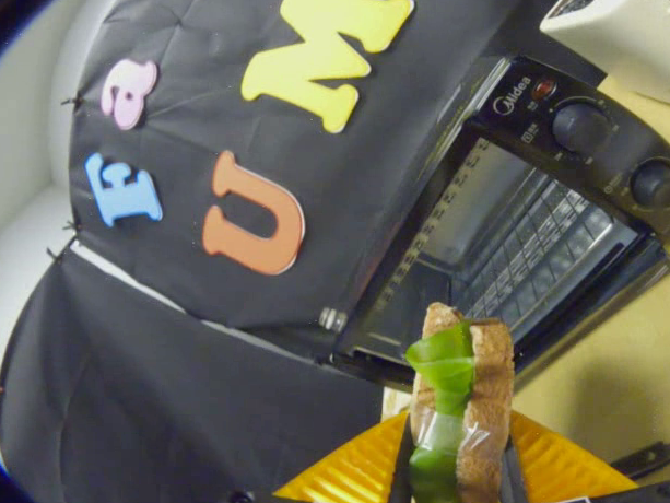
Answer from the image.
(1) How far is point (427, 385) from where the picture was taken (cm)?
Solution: 10.6 cm
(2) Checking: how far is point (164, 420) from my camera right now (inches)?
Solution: 41.4 in
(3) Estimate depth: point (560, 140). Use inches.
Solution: 6.5 in
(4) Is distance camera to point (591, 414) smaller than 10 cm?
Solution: no
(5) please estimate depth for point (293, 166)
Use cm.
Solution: 78.1 cm
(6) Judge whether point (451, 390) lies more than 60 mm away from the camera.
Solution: yes
